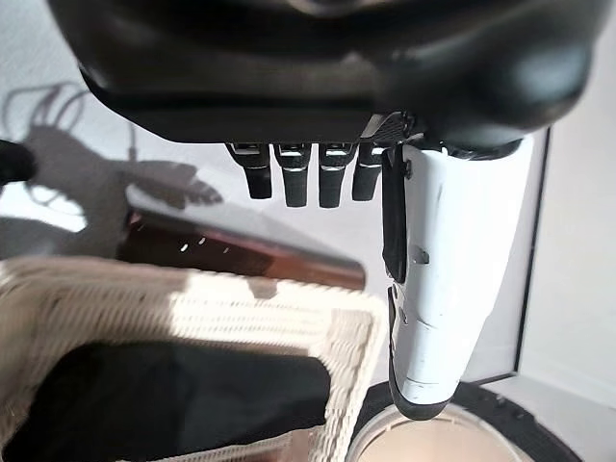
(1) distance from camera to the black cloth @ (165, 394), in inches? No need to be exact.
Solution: ~8 inches
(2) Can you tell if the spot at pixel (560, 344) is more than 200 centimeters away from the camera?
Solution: No
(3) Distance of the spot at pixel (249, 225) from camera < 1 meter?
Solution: Yes
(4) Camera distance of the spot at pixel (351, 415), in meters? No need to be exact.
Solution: ~0.35 meters
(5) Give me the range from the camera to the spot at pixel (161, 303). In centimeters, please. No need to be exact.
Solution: ~26 centimeters
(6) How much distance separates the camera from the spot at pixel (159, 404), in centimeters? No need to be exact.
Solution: ~21 centimeters
